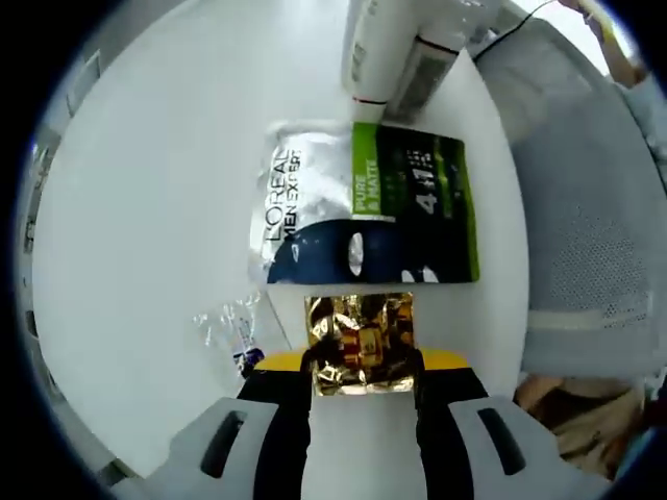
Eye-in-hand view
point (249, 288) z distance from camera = 127 mm
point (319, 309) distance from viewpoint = 126 mm
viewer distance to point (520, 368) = 147 mm
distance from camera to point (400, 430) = 127 mm
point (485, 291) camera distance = 148 mm
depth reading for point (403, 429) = 128 mm
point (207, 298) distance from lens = 122 mm
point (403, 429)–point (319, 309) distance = 117 mm
